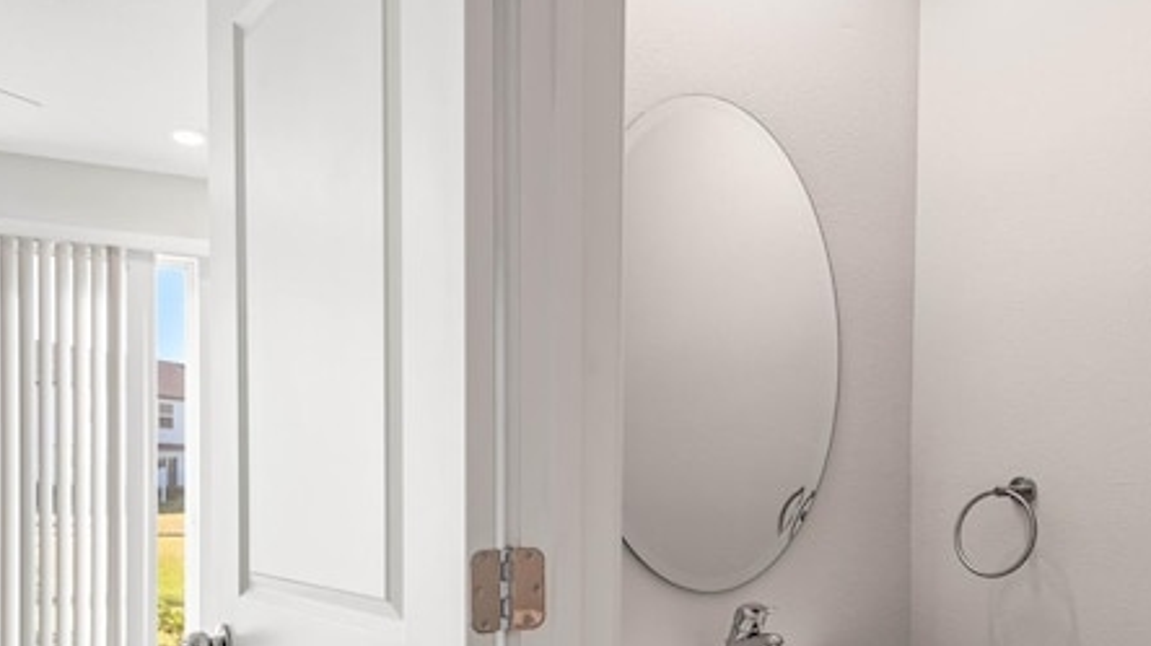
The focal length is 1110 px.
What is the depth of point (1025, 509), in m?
1.990
